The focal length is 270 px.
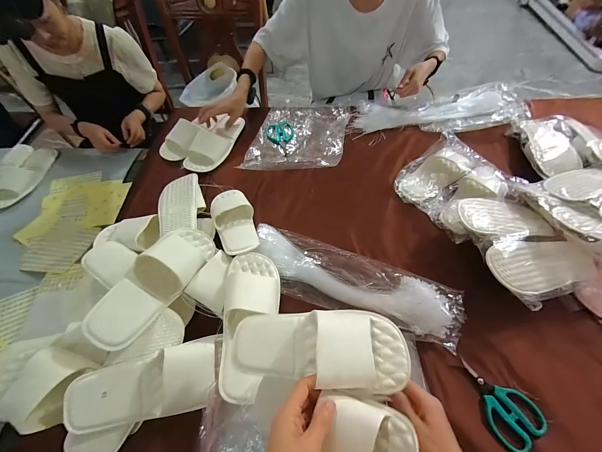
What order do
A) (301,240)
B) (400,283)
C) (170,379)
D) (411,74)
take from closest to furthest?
1. (170,379)
2. (400,283)
3. (301,240)
4. (411,74)

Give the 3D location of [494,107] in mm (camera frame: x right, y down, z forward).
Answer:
(601, -367, 833)

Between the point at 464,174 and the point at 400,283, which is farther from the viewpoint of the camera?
the point at 464,174

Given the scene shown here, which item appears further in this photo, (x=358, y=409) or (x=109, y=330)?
(x=109, y=330)

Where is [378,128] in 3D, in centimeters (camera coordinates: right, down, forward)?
(24.1, -30.4, 83.5)

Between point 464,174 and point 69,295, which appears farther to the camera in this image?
point 464,174

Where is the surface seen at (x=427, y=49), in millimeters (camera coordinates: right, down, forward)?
(424, -590, 899)

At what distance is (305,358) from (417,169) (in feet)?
1.916

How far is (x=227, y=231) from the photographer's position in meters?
0.636

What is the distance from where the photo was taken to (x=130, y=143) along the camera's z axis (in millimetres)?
945

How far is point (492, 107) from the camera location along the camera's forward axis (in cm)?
83.3

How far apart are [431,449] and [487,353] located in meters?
0.263

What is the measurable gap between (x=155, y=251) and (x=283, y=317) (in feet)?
0.946

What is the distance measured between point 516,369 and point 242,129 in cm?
88.5

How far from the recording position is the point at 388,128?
2.733 ft

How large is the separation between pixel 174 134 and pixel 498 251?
2.862 ft

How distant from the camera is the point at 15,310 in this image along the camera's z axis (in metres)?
0.681

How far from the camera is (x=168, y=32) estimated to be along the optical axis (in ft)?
4.095

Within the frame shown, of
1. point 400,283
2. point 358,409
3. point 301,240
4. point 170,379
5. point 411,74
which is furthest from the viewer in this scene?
point 411,74

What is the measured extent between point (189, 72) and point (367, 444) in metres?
1.572

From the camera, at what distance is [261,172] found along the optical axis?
30.03 inches

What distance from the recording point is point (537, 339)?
0.520 meters

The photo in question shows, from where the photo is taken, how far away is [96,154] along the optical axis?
107.0cm
